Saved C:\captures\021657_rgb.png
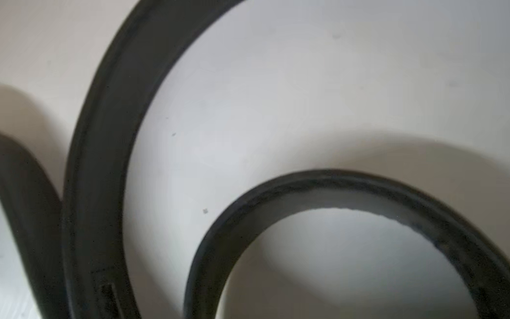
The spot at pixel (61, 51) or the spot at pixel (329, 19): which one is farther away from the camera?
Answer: spot at pixel (61, 51)
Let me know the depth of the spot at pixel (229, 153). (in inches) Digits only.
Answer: 5.0
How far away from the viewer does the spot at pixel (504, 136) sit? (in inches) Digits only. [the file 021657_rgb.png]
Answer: 4.6
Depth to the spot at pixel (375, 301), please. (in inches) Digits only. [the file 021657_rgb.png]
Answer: 4.4
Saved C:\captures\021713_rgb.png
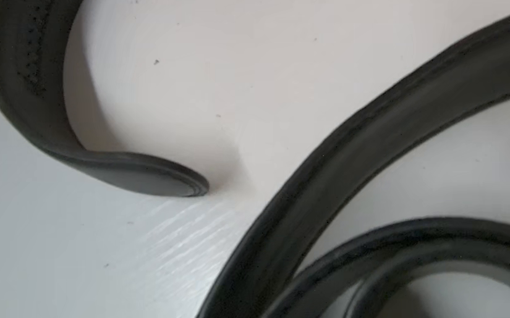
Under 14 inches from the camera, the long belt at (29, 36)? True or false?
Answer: true
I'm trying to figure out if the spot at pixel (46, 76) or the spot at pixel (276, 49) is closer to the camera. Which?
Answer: spot at pixel (276, 49)
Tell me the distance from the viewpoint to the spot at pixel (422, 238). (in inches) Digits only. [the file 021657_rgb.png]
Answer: 4.4
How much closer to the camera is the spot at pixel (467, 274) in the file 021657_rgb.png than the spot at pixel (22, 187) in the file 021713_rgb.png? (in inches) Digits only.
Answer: 3.1
